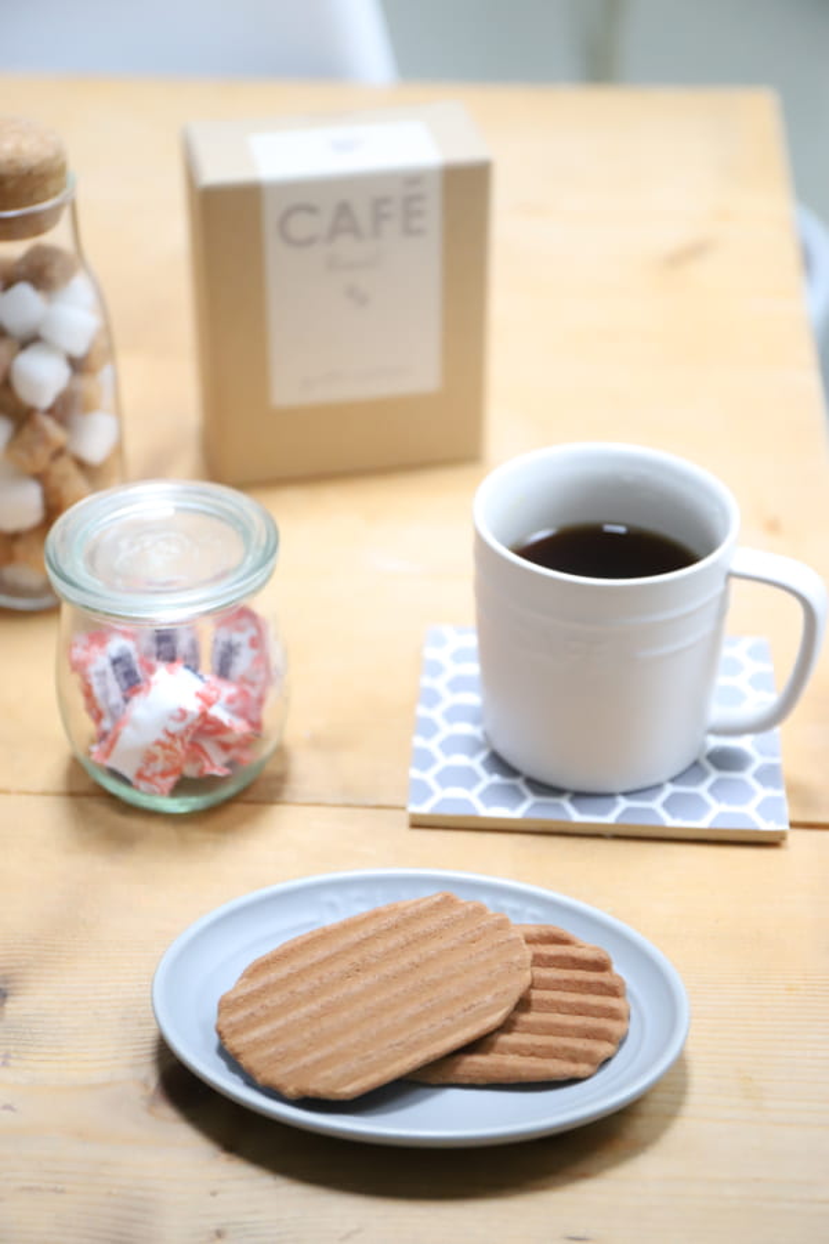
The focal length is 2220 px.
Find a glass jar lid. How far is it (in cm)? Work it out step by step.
Pixel: (162, 549)
Endpoints: (46, 560), (278, 541)
Span in the image = √((278 − 46)² + (560 − 541)²) = 233 px
True span ≈ 7.3 cm
Distance = focal length × true span / span in the image = 2220 × 7.3 / 233 = 69.6 cm
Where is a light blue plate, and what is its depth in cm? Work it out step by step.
Pixel: (409, 1100)
Endpoints: (156, 980), (683, 1042)
Span in the image = √((683 − 156)² + (1042 − 980)²) = 531 px
True span ≈ 14.6 cm
Distance = focal length × true span / span in the image = 2220 × 14.6 / 531 = 61.0 cm
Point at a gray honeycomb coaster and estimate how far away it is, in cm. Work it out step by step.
Pixel: (529, 803)
Endpoints: (413, 748), (784, 784)
Span in the image = √((784 − 413)² + (784 − 748)²) = 373 px
True span ≈ 11.8 cm
Distance = focal length × true span / span in the image = 2220 × 11.8 / 373 = 70.2 cm
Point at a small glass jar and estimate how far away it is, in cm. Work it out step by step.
Pixel: (167, 640)
Endpoints: (154, 480), (181, 812)
Span in the image = √((181 − 154)² + (812 − 480)²) = 333 px
True span ≈ 10.3 cm
Distance = focal length × true span / span in the image = 2220 × 10.3 / 333 = 68.7 cm
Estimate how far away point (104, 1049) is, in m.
0.621
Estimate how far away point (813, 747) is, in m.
0.726
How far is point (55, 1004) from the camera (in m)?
0.635
